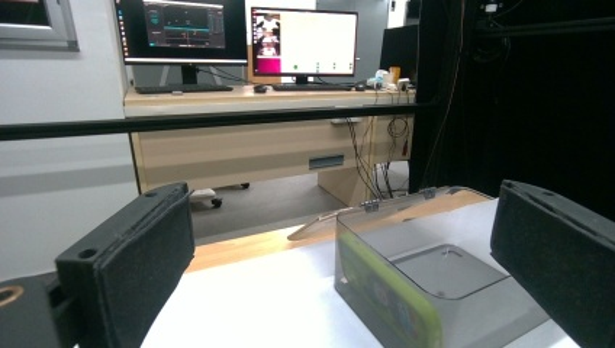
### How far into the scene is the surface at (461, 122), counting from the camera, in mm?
That's 1490 mm.

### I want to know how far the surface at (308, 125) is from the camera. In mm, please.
That's 1571 mm.

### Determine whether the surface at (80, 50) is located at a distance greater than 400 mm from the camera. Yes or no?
Yes

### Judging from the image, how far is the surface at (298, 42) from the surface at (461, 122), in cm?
Straight line: 96.0 cm.

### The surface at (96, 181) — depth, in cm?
Roughly 123.2 cm from the viewpoint.

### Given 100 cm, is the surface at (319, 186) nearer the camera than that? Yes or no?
No

